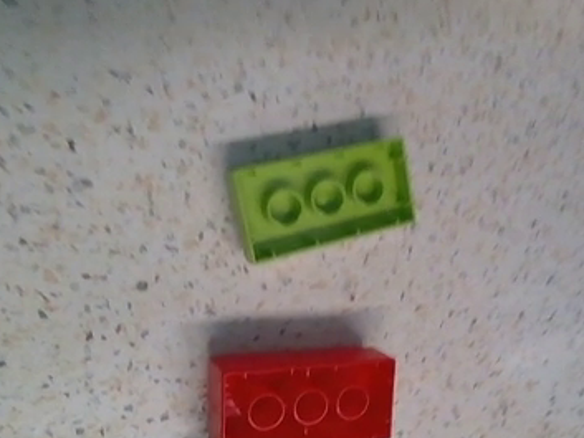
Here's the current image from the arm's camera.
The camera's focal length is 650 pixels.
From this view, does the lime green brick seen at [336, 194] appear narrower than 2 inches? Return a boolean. true
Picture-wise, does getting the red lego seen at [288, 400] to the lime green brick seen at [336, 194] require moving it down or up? up
